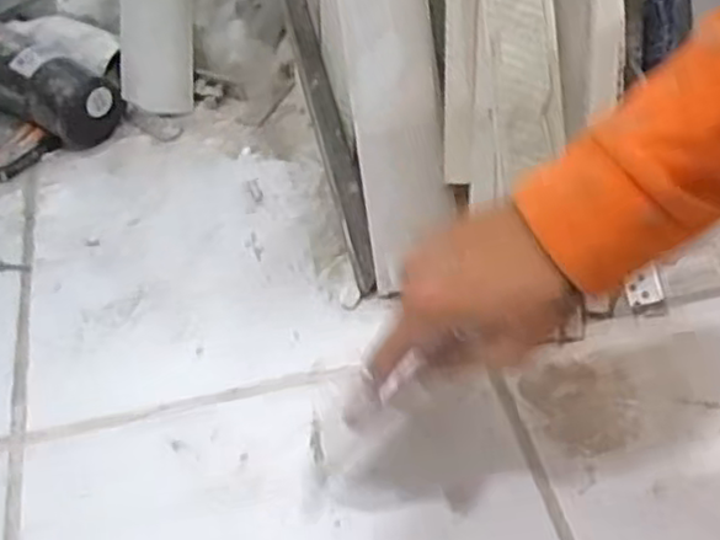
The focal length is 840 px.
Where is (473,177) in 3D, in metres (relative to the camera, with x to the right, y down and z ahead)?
(0.076, -0.062, 0.568)

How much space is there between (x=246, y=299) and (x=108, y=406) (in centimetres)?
11.9

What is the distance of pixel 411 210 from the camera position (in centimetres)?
57.5

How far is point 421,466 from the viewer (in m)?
0.498

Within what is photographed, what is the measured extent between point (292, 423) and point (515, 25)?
28.5 centimetres

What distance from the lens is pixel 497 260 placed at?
398 millimetres

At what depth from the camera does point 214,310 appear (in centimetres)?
59.1

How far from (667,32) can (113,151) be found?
46.1cm

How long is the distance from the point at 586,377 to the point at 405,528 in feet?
0.507

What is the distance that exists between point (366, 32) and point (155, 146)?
0.779ft

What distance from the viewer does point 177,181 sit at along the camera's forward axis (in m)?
0.685

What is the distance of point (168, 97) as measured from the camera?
73.9cm

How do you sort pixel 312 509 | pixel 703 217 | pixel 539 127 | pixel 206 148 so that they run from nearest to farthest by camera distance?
pixel 703 217
pixel 312 509
pixel 539 127
pixel 206 148

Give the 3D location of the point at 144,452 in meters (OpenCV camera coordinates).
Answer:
(-0.131, 0.111, 0.513)

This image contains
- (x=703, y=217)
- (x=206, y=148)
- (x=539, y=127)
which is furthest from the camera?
(x=206, y=148)

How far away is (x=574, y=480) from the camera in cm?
48.8

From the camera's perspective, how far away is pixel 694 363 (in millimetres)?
541

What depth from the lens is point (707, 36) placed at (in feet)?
1.184

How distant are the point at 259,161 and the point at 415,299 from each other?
33.1cm

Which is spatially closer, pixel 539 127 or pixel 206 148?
pixel 539 127

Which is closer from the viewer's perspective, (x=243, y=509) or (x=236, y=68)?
(x=243, y=509)

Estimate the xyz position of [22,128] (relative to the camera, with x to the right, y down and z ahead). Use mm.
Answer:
(-287, -121, 716)
